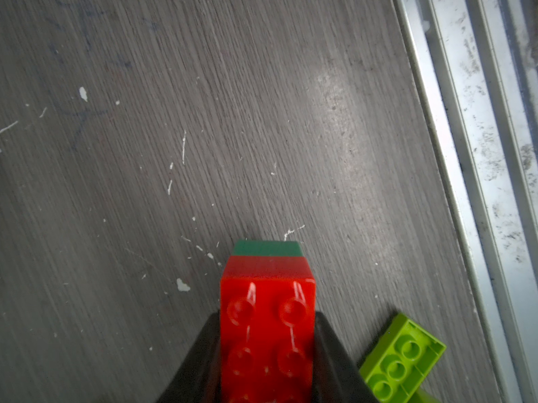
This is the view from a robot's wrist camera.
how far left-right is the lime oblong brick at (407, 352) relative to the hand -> Right 10.0 centimeters
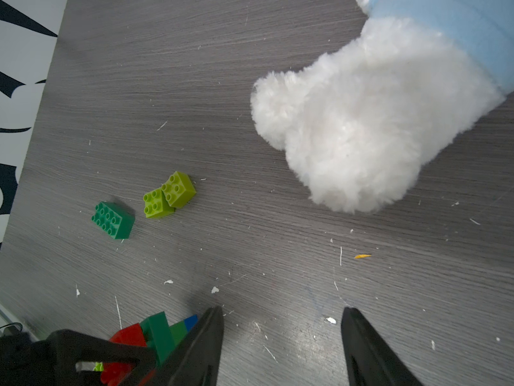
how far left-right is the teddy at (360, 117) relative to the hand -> Right 2.7 centimeters
